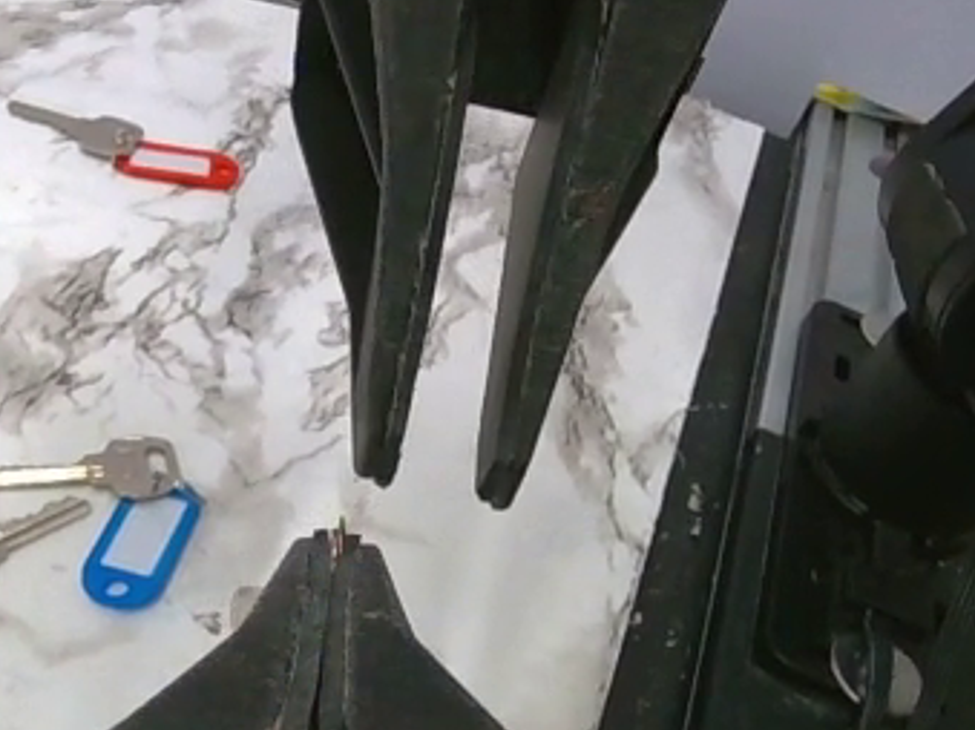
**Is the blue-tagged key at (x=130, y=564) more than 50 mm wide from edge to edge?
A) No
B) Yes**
A

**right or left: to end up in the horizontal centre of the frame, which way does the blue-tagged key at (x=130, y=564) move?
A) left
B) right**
B

